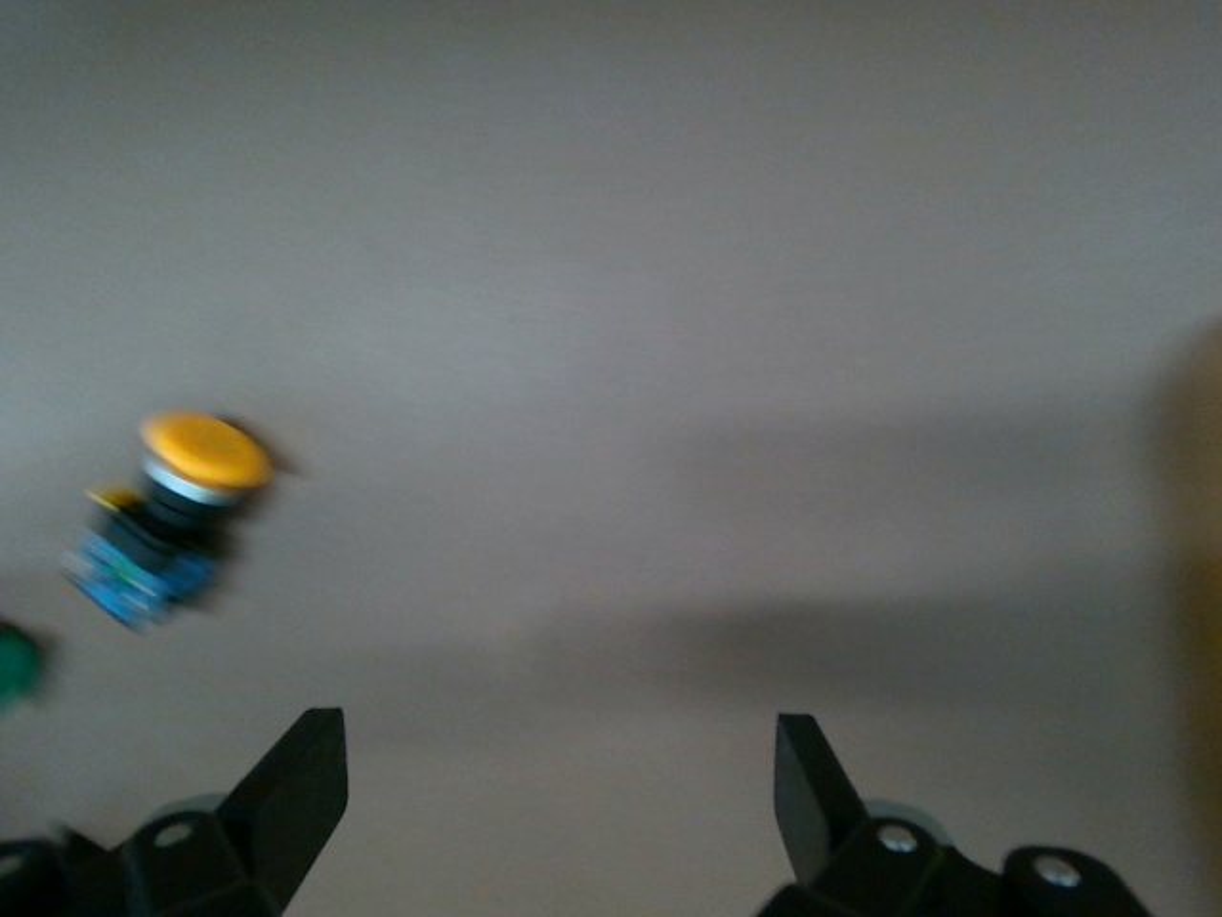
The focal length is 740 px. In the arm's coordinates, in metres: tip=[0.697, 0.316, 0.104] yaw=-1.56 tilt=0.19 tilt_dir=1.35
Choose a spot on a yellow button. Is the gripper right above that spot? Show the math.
Yellow button: pixel (205, 449)
Where the gripper would land: (640, 602)
Error right in the image ≈ -0.152 m
Error up in the image ≈ 0.059 m
Image right, in the arm's axes = (cos(yaw), sin(yaw)) = (cos(-1.56), sin(-1.56)) = (0.011, -1.000)
Image up, in the arm's axes = (-sin(yaw), cos(yaw)) = (1.000, 0.011)
Move = error right × image right + error up × image up = -0.152 × (0.011, -1.000) + 0.059 × (1.000, 0.011) = (0.057, 0.153) m
Goal = tip + move = (0.697, 0.316) + (0.057, 0.153) = (0.754, 0.469) m
Length of the move = √(0.057² + 0.153²) = 0.163 m
Lined up (within 0.02 m)? 0.163 ≥ 0.02, so no
